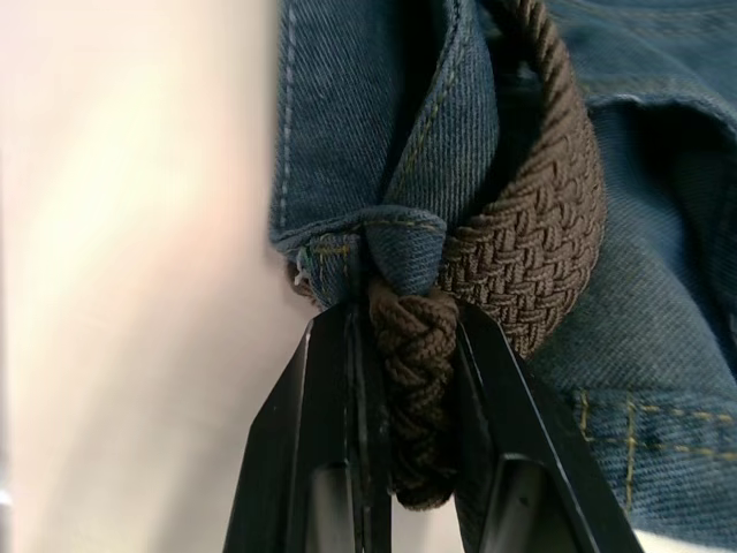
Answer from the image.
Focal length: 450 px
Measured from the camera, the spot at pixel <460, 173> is 9cm away.
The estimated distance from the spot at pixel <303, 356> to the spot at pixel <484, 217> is 4cm.
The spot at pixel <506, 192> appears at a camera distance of 8cm.
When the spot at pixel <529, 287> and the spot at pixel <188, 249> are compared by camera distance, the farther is the spot at pixel <188, 249>.
